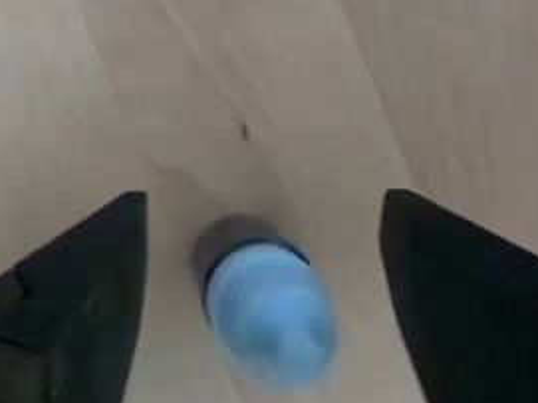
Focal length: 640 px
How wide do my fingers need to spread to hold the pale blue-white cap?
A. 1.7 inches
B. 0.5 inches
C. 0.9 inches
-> C
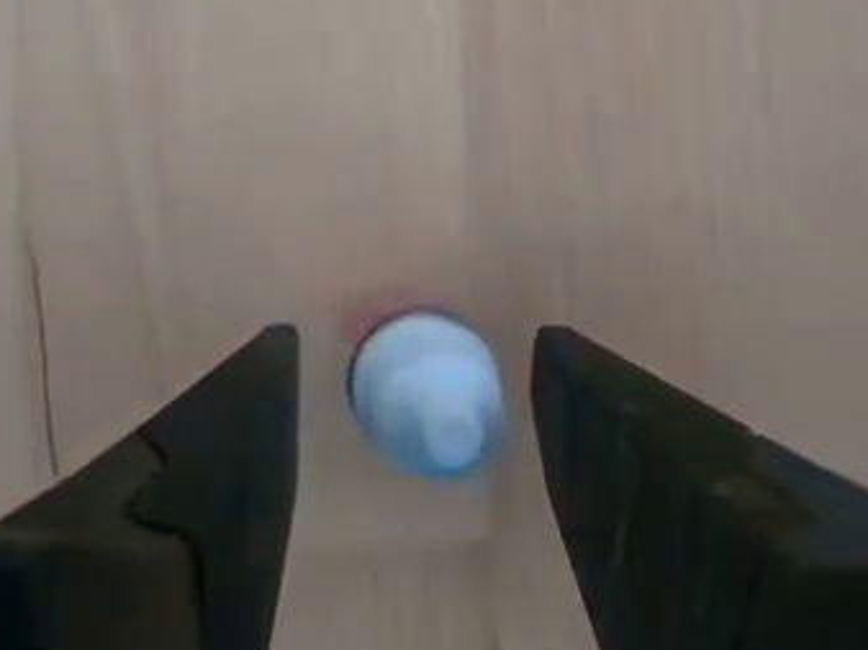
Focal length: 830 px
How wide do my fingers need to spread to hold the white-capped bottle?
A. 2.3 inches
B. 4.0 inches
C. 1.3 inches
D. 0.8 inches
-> D
